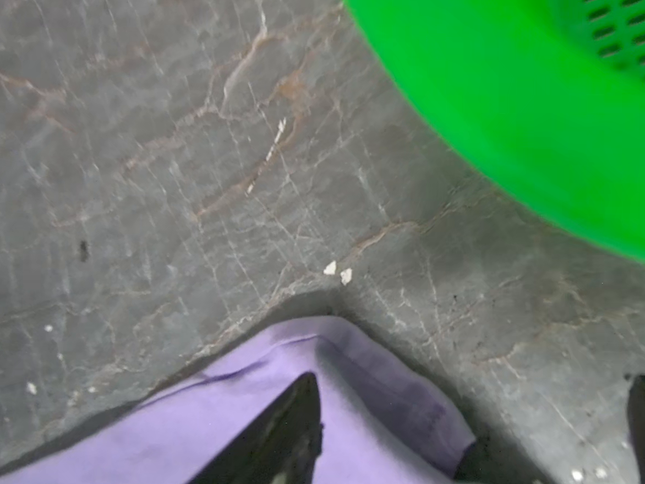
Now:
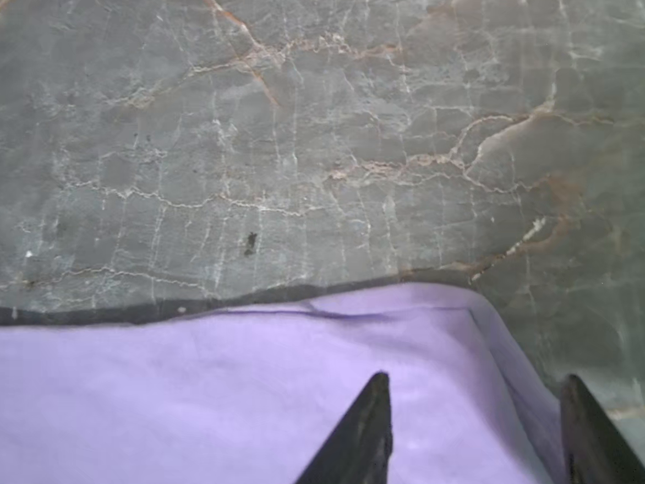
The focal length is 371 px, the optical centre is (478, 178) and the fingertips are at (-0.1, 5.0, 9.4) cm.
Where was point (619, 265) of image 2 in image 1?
[345, 126]
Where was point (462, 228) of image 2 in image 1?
[229, 157]
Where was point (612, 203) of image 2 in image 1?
[328, 83]
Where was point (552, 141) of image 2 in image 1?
[273, 58]
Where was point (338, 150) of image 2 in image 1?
[124, 144]
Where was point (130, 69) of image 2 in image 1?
out of view
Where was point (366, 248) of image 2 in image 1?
[167, 209]
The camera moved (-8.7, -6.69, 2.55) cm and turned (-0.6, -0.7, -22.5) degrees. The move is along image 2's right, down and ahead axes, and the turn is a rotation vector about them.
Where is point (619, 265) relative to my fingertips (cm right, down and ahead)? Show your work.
Same point in image 1: (345, 126)
Lens distortion: small
With the camera's turn undone = (345, 126) rotated by (0.6, 0.7, 22.5) degrees = (380, 76)
Disparity in x = 380 − 619 = -239 px
Pixels from centre = 380 − 478 = -98 px
Depth = (focal length × move right − pixels from centre × move ahead) ÷ disparity = (371 × (-8.7) − (-98) × 2.55) ÷ (-239) = (-3227.7 − (-249.9)) ÷ (-239) = -2977.8 ÷ (-239) = 12.5 cm
Right of the camera ≈ 4.8 cm
Down from the camera ≈ 2.7 cm
Offset = (right, down, depth) − fingertips = (4.8, 2.7, 12.5) − (-0.1, 5.0, 9.4) = (4.9, -2.3, 3.1) cm
Between the fingers? no
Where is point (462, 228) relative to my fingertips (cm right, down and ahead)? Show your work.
Same point in image 1: (229, 157)
Lens distortion: small
With the camera's turn undone = (229, 157) rotated by (0.6, 0.7, 22.5) degrees = (262, 61)
Disparity in x = 262 − 462 = -200 px
Pixels from centre = 262 − 478 = -216 px
Depth = (focal length × move right − pixels from centre × move ahead) ÷ disparity = (371 × (-8.7) − (-216) × 2.55) ÷ (-200) = (-3227.7 − (-550.8)) ÷ (-200) = -2676.9 ÷ (-200) = 13.4 cm
Right of the camera = (x − centre x) × depth ÷ focal length = (462 − 478) × 13.4 ÷ 371 = -0.6 cm
Down from the camera = (y − centre y) × depth ÷ focal length = (228 − 178) × 13.4 ÷ 371 = 1.8 cm
Offset = (right, down, depth) − fingertips = (-0.6, 1.8, 13.4) − (-0.1, 5.0, 9.4) = (-0.5, -3.2, 4.0) cm
Between the fingers? no
